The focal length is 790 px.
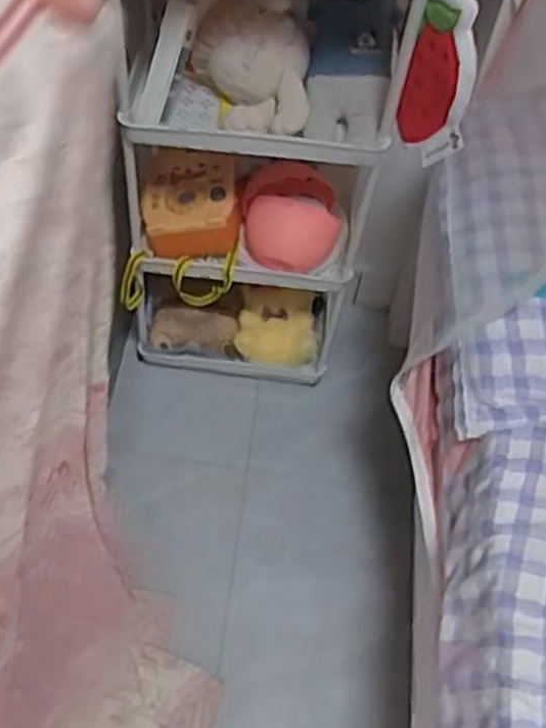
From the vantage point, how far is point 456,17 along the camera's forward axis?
2.800 feet

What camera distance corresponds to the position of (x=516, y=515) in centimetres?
84.5

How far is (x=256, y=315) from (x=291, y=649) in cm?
57.8

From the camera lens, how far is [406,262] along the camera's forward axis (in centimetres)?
162.2

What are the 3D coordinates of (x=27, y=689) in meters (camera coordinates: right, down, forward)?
(-0.318, 0.416, 1.001)

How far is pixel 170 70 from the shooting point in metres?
0.943

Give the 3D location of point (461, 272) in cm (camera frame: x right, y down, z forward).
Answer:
(21.7, -10.9, 95.3)

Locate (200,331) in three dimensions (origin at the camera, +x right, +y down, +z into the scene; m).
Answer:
(-0.138, -0.061, 1.453)

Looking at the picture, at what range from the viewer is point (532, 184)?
0.988m

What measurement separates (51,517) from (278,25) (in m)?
0.653

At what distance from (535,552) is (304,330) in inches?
29.92

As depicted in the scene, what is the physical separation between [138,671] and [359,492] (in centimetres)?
48.4

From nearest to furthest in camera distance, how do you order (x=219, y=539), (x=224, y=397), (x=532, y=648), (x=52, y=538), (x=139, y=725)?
1. (x=532, y=648)
2. (x=52, y=538)
3. (x=139, y=725)
4. (x=219, y=539)
5. (x=224, y=397)

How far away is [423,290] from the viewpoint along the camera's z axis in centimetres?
106.9

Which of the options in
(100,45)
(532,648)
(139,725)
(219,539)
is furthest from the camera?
(219,539)

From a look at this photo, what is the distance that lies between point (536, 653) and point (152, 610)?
635mm

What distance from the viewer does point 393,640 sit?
1258 mm

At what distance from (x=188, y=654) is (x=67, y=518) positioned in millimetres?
460

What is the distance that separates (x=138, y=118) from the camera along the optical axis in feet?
3.216

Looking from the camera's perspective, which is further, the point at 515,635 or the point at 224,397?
the point at 224,397

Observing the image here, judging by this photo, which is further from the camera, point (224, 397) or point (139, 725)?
point (224, 397)

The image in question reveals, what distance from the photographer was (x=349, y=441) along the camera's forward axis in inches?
58.41
